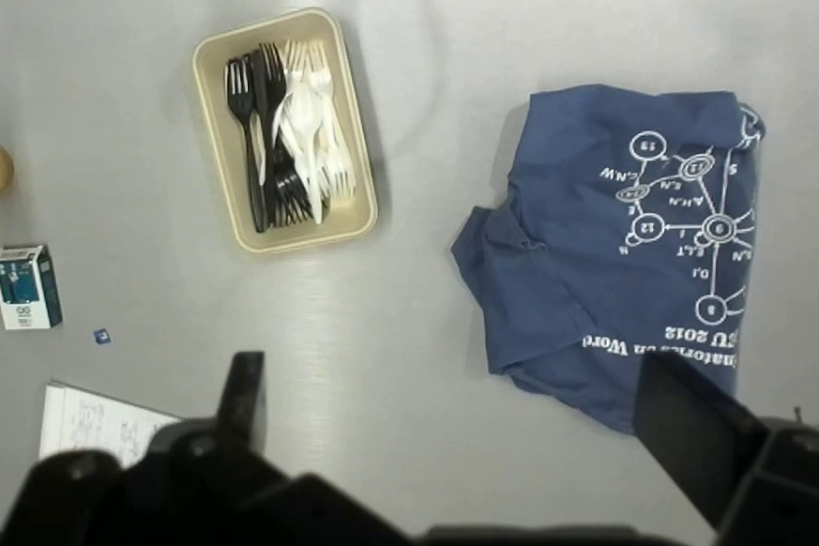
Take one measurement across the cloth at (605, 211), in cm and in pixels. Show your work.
Actual size ≈ 32.9 cm
Opposite edges: (587, 414), (617, 90)
Size in the image = sqrt((617 - 587)^2 + (414 - 90)^2) = 325 px
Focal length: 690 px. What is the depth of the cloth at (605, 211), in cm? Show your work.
Distance from the camera = focal length * actual size / size in the image = 690 * 32.9 / 325 = 69.8 cm
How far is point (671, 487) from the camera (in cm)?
74.4
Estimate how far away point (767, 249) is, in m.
0.658
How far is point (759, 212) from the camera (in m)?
0.650
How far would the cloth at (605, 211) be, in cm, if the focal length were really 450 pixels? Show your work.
Distance from the camera = focal length * actual size / size in the image = 450 * 32.9 / 325 = 45.6 cm
